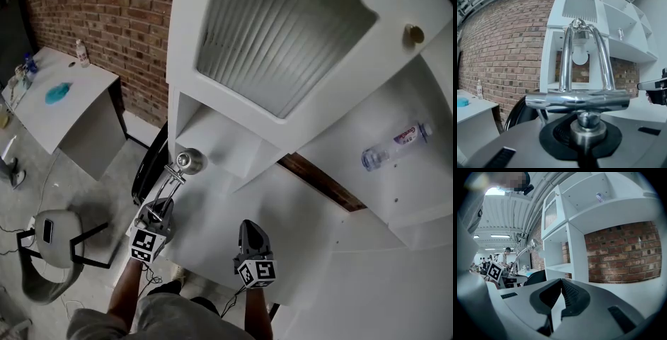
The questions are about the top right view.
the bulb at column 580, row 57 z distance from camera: 14.4 centimetres
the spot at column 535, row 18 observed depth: 50.2 centimetres
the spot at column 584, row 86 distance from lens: 26.5 centimetres
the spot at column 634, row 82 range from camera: 54.8 centimetres
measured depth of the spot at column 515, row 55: 54.8 centimetres
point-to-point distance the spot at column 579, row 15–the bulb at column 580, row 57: 27.5 centimetres
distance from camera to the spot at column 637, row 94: 55.5 centimetres
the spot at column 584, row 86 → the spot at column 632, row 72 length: 80.6 centimetres
